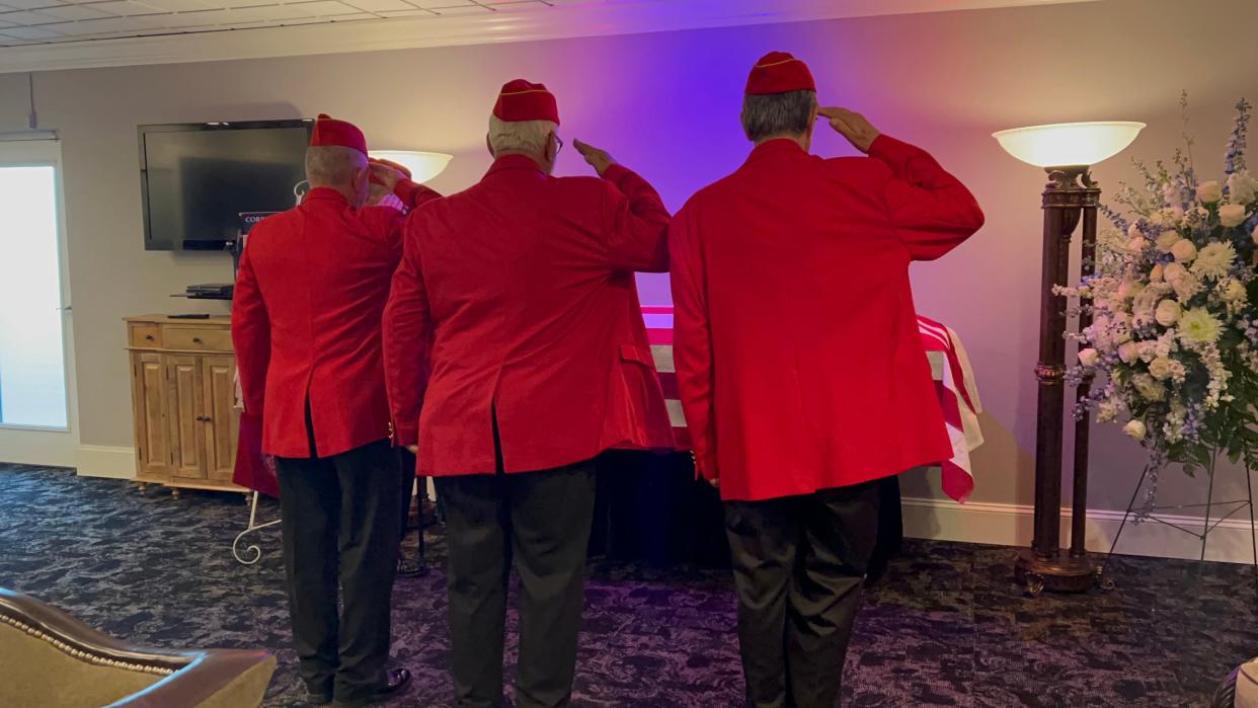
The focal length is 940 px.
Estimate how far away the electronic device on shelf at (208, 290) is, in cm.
484.8
